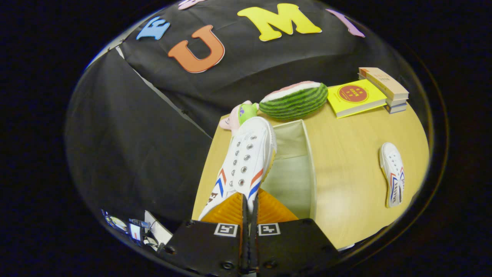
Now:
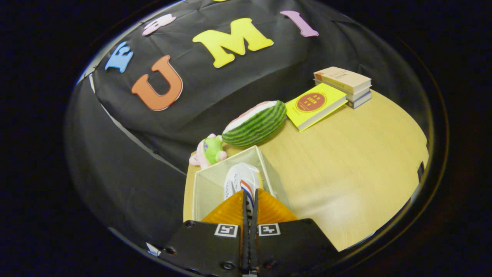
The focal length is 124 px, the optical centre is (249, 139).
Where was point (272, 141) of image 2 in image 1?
[309, 120]
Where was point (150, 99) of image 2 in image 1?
[188, 61]
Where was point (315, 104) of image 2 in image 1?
[357, 96]
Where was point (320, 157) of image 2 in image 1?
[349, 147]
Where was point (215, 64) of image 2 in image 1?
[261, 38]
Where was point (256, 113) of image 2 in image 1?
[300, 89]
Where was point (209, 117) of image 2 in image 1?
[248, 85]
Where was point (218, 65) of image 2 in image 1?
[264, 39]
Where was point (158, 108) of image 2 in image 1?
[195, 70]
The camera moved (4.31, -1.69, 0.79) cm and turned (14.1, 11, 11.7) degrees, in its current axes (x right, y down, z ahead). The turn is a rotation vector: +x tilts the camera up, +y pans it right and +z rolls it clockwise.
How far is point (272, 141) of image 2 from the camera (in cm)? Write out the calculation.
Match in image 1: (309, 120)
Lens distortion: too large to triangulate
Depth ~ 50.6 cm
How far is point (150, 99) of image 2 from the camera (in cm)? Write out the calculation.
Match in image 1: (188, 61)
Lens distortion: too large to triangulate
Depth ~ 51.9 cm
